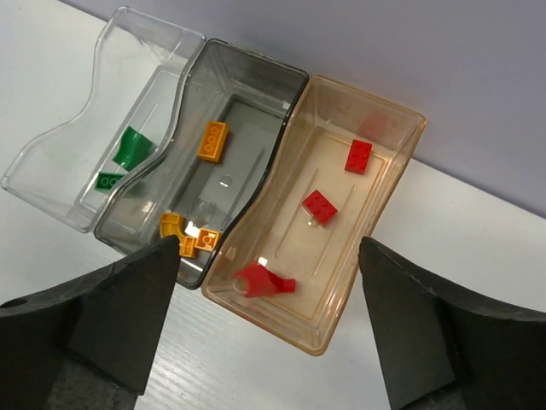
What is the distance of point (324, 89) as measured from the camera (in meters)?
0.23

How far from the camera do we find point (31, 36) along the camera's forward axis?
33.8cm

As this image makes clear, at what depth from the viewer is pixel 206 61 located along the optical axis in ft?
0.79

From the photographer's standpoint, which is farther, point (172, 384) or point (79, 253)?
point (79, 253)

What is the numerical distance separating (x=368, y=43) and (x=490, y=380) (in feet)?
0.57

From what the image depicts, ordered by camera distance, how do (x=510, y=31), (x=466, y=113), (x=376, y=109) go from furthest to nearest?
(x=376, y=109), (x=466, y=113), (x=510, y=31)

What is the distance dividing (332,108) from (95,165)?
211 millimetres

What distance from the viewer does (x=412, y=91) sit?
203 millimetres

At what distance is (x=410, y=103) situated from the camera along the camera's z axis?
0.21 metres

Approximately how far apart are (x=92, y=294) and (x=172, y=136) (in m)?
0.18

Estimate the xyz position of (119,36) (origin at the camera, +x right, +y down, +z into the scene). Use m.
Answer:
(-0.128, -0.134, 0.266)

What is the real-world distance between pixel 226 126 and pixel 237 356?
0.18 meters

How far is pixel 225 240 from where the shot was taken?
0.677ft

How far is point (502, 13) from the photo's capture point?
0.435 ft

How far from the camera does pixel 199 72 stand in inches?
9.46

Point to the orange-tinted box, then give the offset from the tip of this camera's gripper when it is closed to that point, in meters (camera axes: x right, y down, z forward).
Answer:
(341, 231), offset (0.054, 0.003, 0.112)

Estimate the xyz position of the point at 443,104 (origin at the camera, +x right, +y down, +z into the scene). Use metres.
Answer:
(0.098, -0.059, 0.199)

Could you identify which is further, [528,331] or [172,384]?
[172,384]
